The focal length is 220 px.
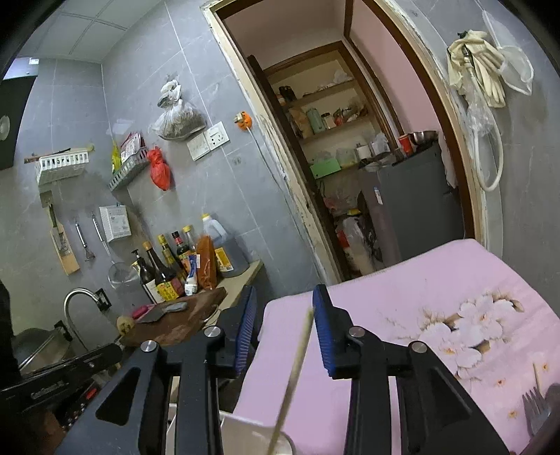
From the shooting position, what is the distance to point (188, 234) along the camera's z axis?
2.769ft

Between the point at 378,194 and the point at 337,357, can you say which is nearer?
the point at 337,357

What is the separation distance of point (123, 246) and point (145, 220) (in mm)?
184

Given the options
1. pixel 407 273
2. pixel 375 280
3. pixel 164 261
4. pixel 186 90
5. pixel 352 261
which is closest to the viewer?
pixel 407 273

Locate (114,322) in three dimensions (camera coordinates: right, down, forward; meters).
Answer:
(-0.668, 0.349, 0.614)

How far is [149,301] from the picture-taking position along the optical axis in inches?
31.84

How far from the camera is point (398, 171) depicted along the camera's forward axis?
941mm

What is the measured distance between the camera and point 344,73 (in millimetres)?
1523

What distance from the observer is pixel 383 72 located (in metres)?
1.145

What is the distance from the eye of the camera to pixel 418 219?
3.249ft

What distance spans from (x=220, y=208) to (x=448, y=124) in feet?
3.230

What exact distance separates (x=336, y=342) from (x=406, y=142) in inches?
51.01

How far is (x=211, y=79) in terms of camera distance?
2.102ft

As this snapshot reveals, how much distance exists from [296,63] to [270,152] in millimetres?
1579

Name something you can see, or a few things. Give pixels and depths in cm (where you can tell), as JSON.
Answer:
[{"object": "white holder", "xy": [252, 434]}, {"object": "thin chopstick", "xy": [294, 377]}, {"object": "pink flowered cloth", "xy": [402, 315], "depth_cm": 28.4}, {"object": "metal fork", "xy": [535, 410]}]

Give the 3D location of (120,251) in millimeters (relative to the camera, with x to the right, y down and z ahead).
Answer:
(-707, 68, 748)

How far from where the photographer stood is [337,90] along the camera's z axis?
165.1 cm

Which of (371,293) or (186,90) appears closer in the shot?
(371,293)
